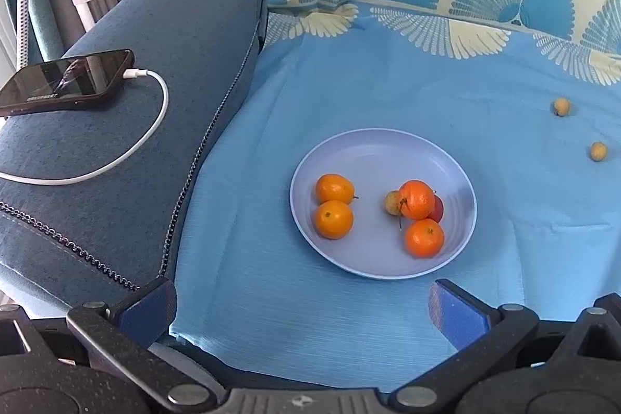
Query: Working rightmost-first in the camera view, which should be grasped before the other, the small tan fruit near (598, 149) or the phone?
(a) the phone (b) the small tan fruit
Result: (b)
Query: Is the small tan fruit near (598, 149)'s center x pixel coordinate less than the phone's?
(a) yes (b) no
Result: (b)
Query: Does dragging the blue cloth near (569, 229) leftward take it away from the middle of the image?
(a) no (b) yes
Result: (a)
